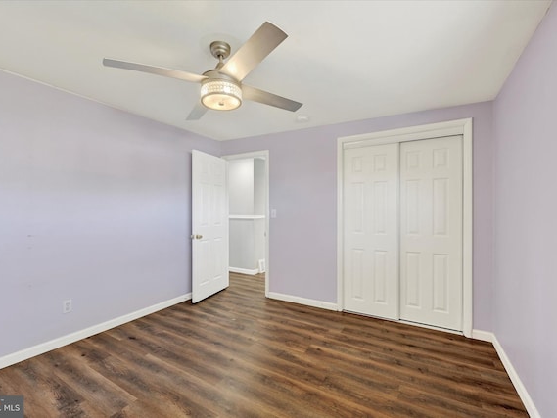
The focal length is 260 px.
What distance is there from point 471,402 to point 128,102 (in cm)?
378

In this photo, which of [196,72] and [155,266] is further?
[155,266]

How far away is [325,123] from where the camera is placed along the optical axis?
3334mm

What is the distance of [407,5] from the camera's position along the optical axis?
4.62 feet

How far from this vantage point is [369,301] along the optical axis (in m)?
3.20

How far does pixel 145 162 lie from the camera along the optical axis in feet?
10.1

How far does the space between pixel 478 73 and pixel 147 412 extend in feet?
11.1

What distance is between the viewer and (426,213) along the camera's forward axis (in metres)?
2.94

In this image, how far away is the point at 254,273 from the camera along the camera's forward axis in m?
5.14

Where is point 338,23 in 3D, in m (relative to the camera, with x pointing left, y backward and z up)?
(-0.34, -1.54, 1.07)

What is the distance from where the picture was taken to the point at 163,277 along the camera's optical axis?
3.30 metres

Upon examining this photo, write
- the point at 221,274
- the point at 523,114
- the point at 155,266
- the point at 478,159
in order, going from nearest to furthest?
the point at 523,114
the point at 478,159
the point at 155,266
the point at 221,274

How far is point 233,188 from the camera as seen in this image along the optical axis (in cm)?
542

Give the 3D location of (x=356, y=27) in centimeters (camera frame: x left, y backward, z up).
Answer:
(-46, -157, 107)

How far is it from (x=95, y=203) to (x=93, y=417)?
185 cm

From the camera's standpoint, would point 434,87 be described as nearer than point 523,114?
No

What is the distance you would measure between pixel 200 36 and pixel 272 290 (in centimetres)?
311

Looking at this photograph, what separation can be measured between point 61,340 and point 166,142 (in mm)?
2354

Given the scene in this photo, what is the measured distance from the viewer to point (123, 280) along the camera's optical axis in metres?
2.85

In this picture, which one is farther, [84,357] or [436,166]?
[436,166]

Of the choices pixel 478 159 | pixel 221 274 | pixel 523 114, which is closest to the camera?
pixel 523 114

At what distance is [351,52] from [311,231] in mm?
2164

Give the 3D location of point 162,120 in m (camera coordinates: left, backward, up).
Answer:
(1.45, -3.20, 1.09)
